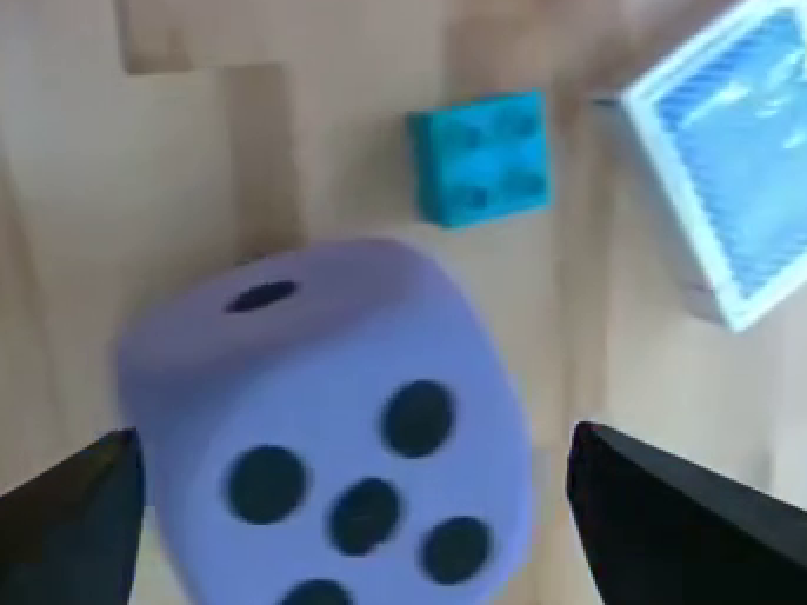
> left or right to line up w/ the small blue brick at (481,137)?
Going by the photo, right.
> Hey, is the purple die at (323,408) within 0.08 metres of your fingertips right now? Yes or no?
Yes.
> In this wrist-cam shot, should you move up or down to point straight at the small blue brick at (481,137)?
Up, in its own frame.
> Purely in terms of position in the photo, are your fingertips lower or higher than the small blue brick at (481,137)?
In the photo, the fingertips appear lower than the small blue brick at (481,137).
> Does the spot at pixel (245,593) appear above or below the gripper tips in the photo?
In the photo, the spot at pixel (245,593) is below the gripper tips.
